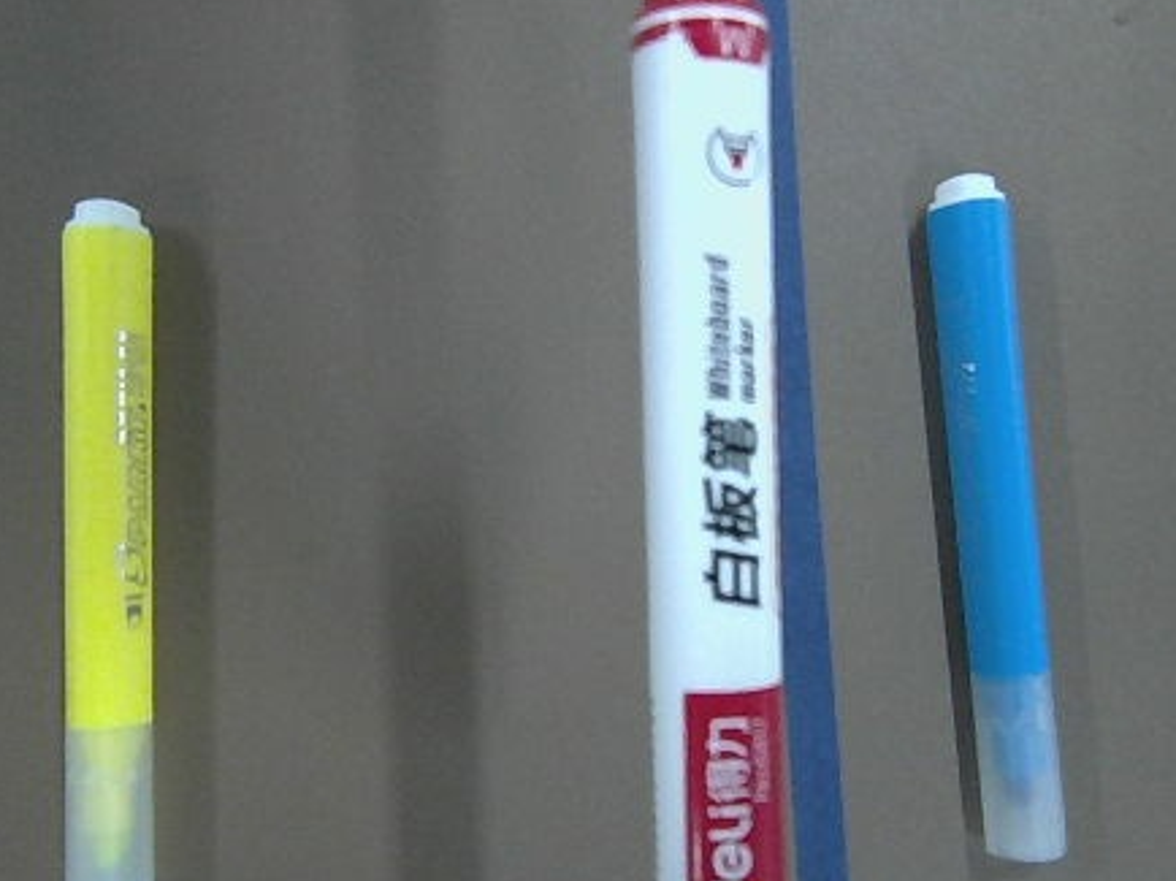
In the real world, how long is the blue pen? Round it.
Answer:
14 cm
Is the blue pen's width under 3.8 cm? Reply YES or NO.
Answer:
YES
